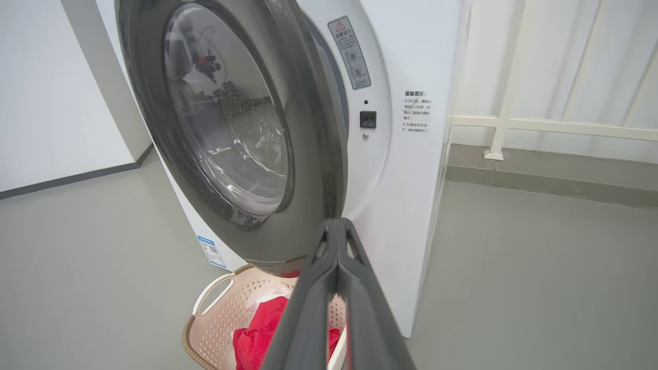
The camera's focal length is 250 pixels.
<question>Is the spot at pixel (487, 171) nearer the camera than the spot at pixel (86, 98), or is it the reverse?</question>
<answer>spot at pixel (487, 171)</answer>
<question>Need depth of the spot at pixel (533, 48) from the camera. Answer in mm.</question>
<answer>941</answer>
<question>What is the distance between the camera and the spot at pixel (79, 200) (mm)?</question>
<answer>1323</answer>
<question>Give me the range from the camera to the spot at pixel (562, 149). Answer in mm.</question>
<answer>1080</answer>
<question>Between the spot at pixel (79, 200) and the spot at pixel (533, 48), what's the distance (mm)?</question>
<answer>2257</answer>
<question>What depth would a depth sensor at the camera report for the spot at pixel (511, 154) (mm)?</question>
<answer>1118</answer>
